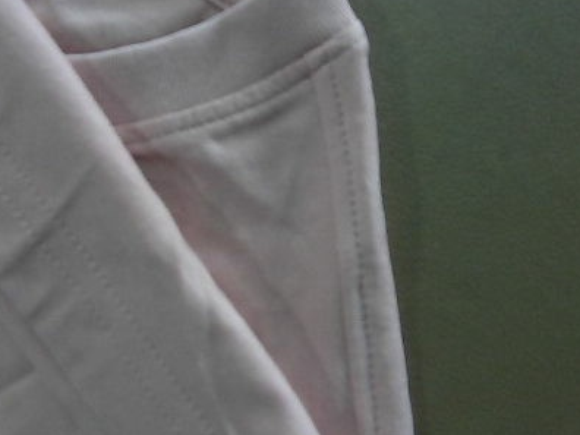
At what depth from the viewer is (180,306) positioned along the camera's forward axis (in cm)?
14.4

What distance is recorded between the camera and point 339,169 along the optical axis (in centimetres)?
14.3

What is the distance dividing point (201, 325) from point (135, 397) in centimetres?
2.1

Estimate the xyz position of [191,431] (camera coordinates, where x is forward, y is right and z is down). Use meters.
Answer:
(0.145, -0.021, 0.045)

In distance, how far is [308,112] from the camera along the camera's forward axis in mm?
143

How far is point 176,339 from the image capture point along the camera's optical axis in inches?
5.68

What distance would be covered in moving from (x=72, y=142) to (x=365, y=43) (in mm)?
65

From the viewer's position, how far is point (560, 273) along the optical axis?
0.473 feet

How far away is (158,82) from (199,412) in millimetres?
70

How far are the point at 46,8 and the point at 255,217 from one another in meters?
0.07

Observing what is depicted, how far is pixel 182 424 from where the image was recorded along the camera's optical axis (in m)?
0.14

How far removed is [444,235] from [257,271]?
0.133ft

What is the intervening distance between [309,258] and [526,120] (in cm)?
5.4

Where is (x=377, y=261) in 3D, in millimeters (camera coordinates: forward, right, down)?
(143, 18, 9)

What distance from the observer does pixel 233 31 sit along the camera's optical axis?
0.14 meters

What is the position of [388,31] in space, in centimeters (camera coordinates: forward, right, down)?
(14.4, 2.1, -4.0)

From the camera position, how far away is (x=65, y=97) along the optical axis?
0.454ft

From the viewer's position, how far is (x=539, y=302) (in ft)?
0.47
